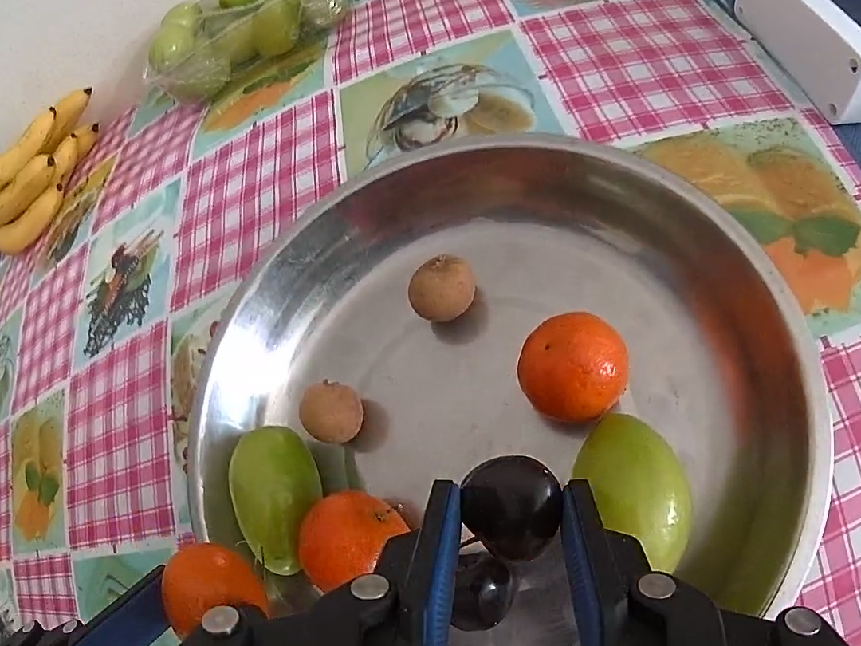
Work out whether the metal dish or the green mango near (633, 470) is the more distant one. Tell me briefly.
The metal dish is more distant.
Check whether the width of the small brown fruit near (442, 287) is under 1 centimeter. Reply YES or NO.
NO
